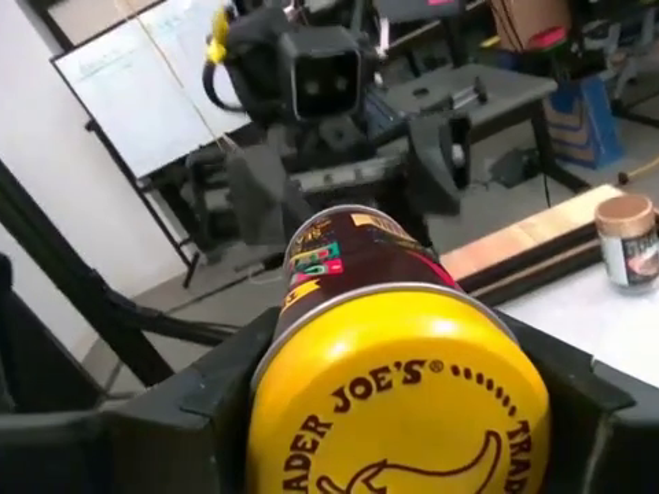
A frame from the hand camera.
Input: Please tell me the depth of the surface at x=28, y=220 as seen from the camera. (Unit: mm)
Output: 527 mm
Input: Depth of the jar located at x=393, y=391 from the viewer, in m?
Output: 0.064 m
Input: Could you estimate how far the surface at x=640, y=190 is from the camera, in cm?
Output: 216.4 cm
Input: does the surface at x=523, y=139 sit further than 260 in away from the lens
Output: Nope
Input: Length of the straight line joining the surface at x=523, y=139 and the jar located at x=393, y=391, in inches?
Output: 128.9 in
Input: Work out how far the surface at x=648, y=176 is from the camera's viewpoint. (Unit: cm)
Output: 223.0 cm
